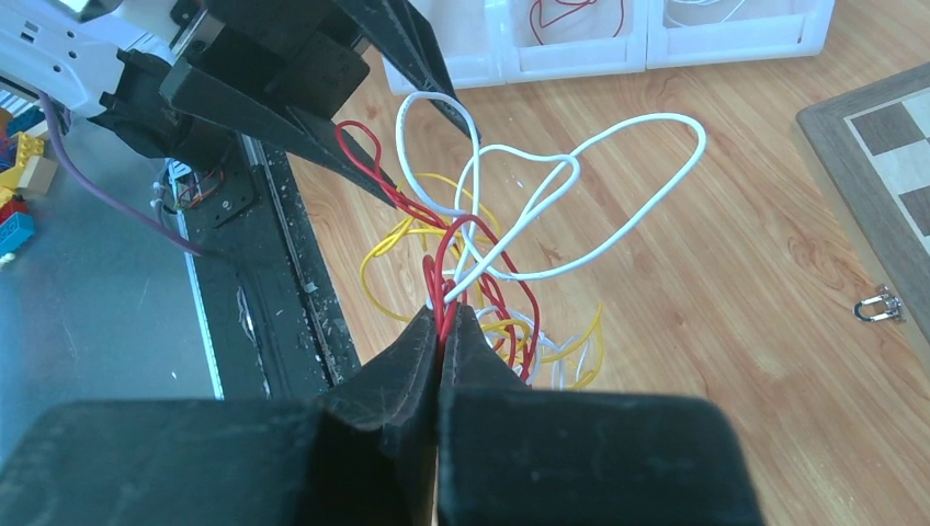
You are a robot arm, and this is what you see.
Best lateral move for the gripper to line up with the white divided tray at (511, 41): right.
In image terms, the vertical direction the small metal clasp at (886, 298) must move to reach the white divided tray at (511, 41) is up.
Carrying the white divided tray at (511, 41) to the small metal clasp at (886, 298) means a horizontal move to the right in the frame.
